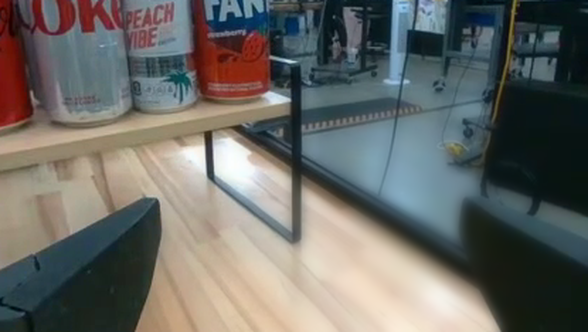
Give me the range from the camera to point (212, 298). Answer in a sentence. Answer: Relative to the camera, point (212, 298) sits at a depth of 37.8 cm.
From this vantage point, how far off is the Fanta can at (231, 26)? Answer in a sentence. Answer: The estimated depth of the Fanta can at (231, 26) from the camera is 36.9 cm.
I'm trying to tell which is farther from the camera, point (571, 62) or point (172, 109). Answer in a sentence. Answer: Of the pair point (571, 62) and point (172, 109), the one farther out is point (571, 62).
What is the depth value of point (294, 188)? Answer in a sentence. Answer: Point (294, 188) has a depth from the camera of 45.3 cm.
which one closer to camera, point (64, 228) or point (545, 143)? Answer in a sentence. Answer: In the comparison between point (64, 228) and point (545, 143), the closer to the camera is point (64, 228).
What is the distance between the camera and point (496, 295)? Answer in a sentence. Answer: In camera coordinates, point (496, 295) has a depth of 9.5 cm.
